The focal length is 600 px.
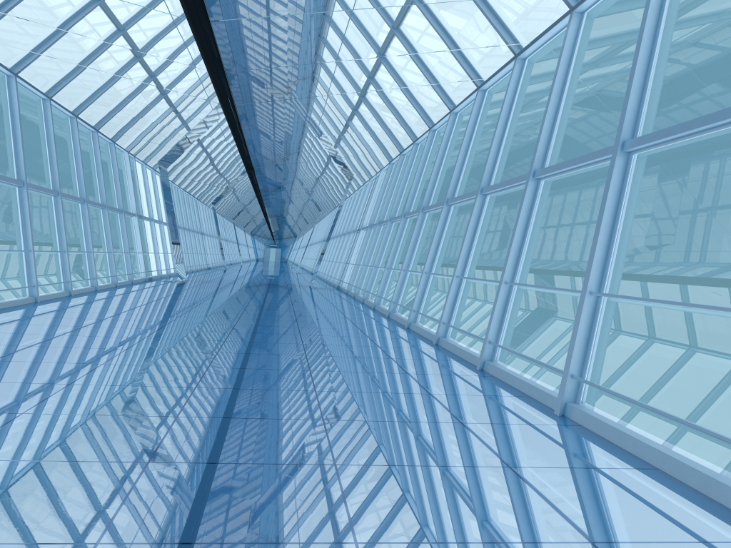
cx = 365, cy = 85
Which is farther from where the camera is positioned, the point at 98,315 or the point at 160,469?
the point at 98,315

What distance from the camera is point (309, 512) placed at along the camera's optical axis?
2721 mm

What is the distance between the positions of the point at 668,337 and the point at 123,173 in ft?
110

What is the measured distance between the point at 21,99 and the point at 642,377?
37264mm

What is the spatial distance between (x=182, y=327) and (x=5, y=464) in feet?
20.4

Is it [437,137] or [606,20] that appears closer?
[437,137]

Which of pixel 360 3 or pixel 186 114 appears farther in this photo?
pixel 186 114

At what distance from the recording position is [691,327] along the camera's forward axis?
3615cm

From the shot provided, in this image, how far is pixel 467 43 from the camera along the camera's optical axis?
29.3ft

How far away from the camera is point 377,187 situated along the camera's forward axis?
23.2m

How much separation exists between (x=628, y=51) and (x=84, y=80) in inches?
1515

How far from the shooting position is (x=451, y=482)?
3.19 metres

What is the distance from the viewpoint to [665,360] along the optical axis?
34.6 metres

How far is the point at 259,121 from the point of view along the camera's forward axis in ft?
39.4

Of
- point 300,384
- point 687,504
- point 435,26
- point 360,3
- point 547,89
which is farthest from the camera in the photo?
point 547,89

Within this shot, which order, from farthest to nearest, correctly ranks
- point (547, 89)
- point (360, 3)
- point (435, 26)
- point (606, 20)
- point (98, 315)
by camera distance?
point (606, 20)
point (547, 89)
point (98, 315)
point (435, 26)
point (360, 3)

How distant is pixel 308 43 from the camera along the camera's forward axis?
25.8 ft

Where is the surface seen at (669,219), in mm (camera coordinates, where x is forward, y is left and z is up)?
(37537, -18909, -8306)

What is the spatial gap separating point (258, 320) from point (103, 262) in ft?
75.3

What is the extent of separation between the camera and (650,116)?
132 feet

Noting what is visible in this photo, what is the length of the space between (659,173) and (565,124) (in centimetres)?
833

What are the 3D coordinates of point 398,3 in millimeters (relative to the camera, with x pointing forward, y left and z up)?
(6972, -383, 952)

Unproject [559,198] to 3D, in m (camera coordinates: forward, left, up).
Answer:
(31.90, -10.23, -5.97)
